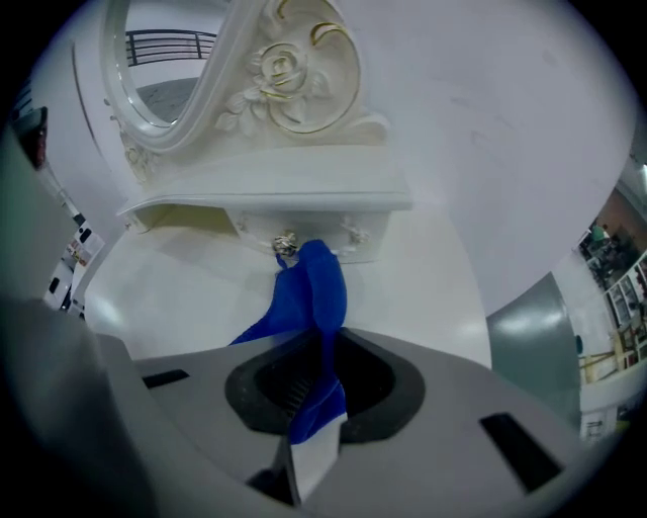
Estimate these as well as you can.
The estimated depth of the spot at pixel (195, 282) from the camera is 16.2 cm.
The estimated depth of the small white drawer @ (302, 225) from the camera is 12.8 cm.
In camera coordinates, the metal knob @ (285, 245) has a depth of 14.2 cm.
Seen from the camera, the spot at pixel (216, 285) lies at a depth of 15.8 cm.
